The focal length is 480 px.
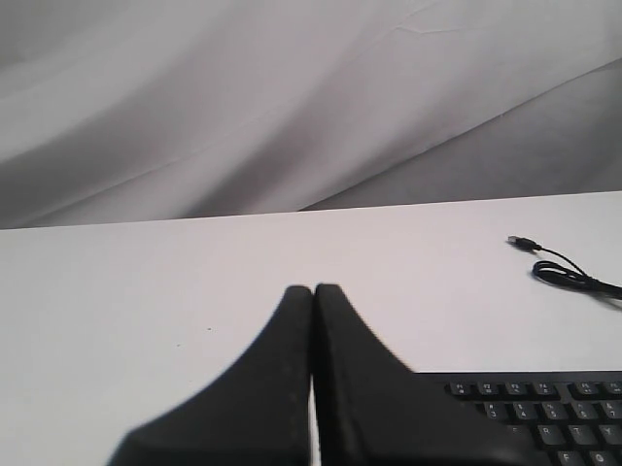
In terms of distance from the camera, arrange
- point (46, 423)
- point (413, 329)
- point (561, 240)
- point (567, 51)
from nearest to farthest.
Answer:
point (46, 423) → point (413, 329) → point (561, 240) → point (567, 51)

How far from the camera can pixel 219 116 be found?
2.360 ft

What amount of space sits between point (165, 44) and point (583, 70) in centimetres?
61.5

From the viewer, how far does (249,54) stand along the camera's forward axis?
67.0cm

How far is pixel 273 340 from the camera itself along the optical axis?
8.9 centimetres

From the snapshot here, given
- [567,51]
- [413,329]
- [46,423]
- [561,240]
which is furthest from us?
[567,51]

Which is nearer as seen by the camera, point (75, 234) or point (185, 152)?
point (75, 234)

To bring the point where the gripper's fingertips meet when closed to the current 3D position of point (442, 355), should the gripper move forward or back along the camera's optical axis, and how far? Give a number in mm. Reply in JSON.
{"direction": "forward", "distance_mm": 285}

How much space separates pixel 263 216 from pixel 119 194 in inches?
11.04

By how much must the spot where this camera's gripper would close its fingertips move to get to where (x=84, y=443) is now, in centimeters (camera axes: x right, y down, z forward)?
(-16.7, 13.9, 23.6)

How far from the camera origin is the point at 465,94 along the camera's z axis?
2.425 feet

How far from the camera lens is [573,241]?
1.794 ft

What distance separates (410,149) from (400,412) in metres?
0.757

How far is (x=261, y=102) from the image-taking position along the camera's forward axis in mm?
715

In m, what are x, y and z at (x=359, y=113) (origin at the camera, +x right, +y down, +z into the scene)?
(0.078, -0.153, 0.744)

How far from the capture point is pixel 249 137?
745mm

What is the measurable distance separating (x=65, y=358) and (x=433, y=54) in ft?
1.968

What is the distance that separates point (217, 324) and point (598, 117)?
684 millimetres

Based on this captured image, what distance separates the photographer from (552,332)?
1.383 feet

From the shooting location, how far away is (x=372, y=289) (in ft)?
1.605

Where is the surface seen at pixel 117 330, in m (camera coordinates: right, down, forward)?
(-0.184, 0.114, 0.461)

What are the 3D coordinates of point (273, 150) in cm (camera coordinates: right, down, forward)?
(-5.7, -9.7, 76.5)

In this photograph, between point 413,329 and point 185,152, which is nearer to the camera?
point 413,329

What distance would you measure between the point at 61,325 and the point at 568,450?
43.9cm

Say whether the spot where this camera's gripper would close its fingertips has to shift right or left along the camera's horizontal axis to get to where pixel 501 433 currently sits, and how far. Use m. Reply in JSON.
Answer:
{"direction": "right", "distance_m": 0.018}

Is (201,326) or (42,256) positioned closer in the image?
(201,326)

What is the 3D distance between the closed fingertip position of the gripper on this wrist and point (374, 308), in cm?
35.8
